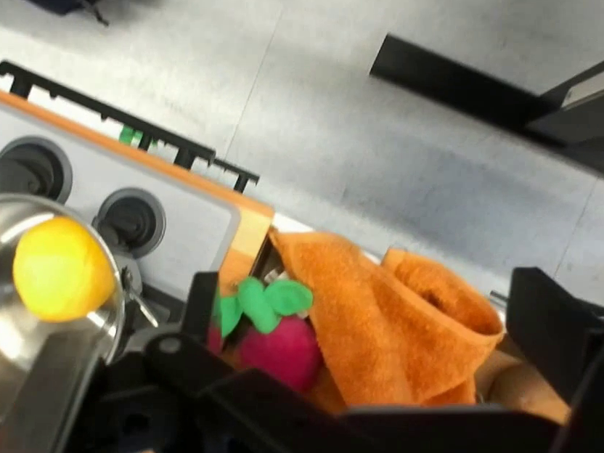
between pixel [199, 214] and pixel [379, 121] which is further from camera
Pixel [379, 121].
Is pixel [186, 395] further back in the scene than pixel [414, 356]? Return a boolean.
False
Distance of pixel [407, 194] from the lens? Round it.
0.97 m.
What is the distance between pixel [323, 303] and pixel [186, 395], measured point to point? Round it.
0.26 m.
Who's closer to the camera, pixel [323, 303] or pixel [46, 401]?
Pixel [46, 401].
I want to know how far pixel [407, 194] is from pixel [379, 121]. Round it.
0.14 m.
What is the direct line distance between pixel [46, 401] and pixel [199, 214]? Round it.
0.29 m.
